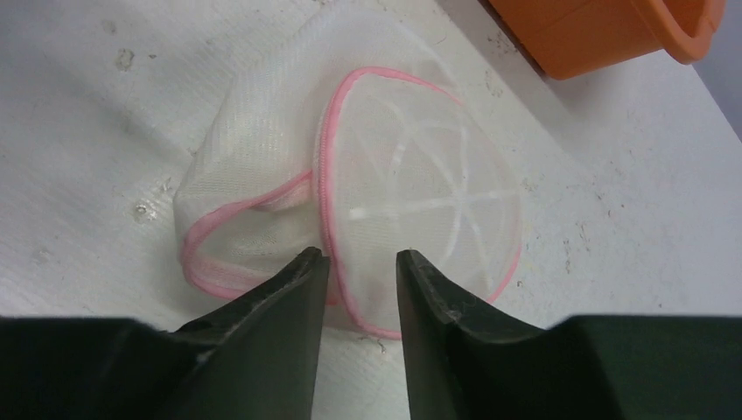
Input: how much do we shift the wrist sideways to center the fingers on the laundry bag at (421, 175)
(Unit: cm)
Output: 2.9 centimeters right
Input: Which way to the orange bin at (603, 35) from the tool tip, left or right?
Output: Right
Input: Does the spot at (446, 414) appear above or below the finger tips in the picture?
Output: Below
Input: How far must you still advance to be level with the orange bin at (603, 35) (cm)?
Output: 19.8 centimeters
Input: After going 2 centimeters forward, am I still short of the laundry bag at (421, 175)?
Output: Yes
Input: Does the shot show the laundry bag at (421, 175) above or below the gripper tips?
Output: Above
